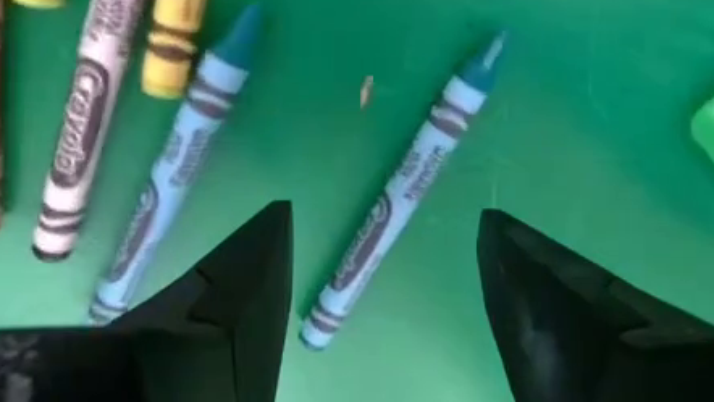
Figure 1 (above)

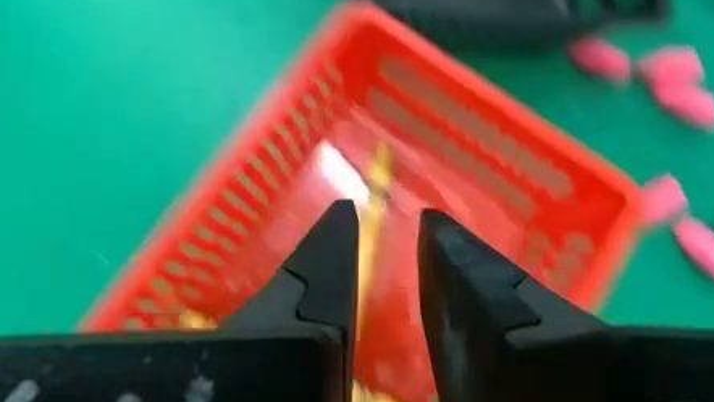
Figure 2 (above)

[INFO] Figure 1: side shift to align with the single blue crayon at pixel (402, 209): 0.004 m right
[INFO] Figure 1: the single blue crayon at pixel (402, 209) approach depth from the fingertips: 0.008 m
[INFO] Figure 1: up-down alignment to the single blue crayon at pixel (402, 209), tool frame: 0.001 m up
